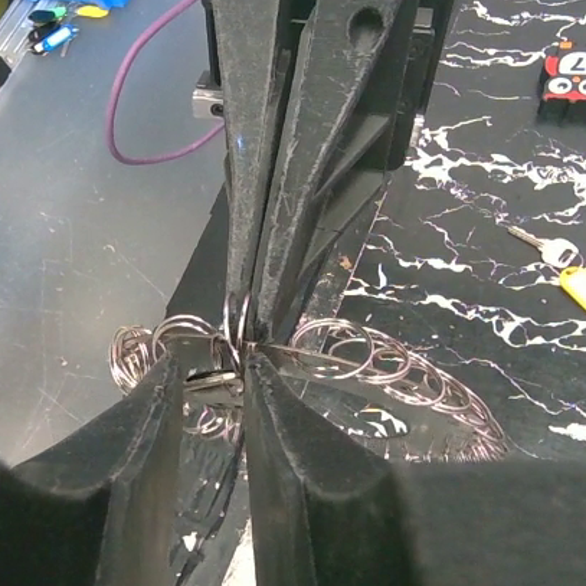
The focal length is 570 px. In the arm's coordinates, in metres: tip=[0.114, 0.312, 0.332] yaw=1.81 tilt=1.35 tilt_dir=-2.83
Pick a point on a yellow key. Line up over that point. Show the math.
Yellow key: at (580, 282)
Where the gripper would land: (213, 367)
Error right in the image ≈ 0.204 m
Error up in the image ≈ 0.153 m
Image right, in the arm's axes = (cos(yaw), sin(yaw)) = (cos(1.81), sin(1.81)) = (-0.237, 0.972)
Image up, in the arm's axes = (-sin(yaw), cos(yaw)) = (-0.972, -0.237)
Move = error right * image right + error up * image up = 0.204 * (-0.237, 0.972) + 0.153 * (-0.972, -0.237) = (-0.197, 0.162) m
Goal = tip + move = (0.114, 0.312) + (-0.197, 0.162) = (-0.083, 0.474) m
Distance to move = sqrt((-0.197)^2 + 0.162^2) = 0.255 m
Lined up before the move (within 0.02 m)? 0.255 >= 0.02, so no
